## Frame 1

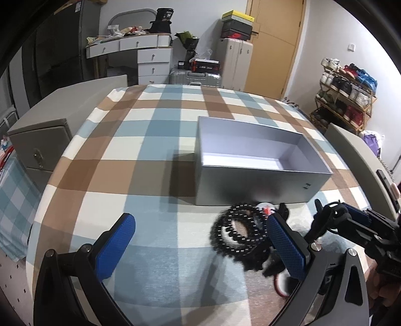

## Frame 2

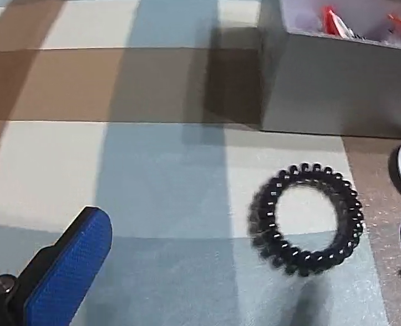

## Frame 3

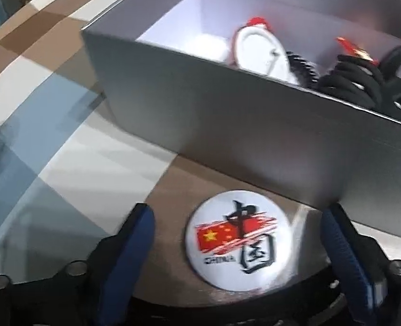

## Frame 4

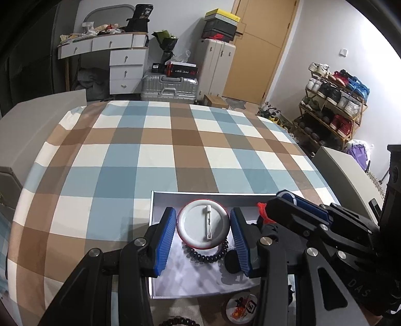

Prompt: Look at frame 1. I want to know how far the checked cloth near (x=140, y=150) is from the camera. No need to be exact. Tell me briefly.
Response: Somewhere near 23 centimeters.

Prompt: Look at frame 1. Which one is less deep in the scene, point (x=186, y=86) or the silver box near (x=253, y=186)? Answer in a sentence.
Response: It looks like the silver box near (x=253, y=186) is nearer.

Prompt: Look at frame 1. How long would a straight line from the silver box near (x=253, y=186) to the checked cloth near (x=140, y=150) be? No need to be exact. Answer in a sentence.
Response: I get 18 centimeters.

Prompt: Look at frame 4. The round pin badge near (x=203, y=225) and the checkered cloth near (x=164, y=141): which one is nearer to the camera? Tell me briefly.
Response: The round pin badge, by the look of it.

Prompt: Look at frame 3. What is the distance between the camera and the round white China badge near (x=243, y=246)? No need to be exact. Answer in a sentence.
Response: The round white China badge near (x=243, y=246) sits about 11 centimeters away.

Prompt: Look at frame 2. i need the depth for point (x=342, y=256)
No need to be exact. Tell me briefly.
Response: About 13 centimeters from the camera.

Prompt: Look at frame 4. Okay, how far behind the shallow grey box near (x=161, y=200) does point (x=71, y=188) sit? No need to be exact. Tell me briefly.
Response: Roughly 3 centimeters farther from the camera.

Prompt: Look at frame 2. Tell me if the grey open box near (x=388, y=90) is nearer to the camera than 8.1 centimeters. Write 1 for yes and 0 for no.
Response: 0

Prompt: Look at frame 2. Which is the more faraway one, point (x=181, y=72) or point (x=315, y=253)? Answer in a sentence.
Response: Point (x=181, y=72) is further.

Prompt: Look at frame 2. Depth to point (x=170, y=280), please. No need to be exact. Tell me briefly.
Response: 14 centimeters or so.

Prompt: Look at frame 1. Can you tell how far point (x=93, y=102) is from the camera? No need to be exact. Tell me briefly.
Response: Estimated at 30 centimeters.

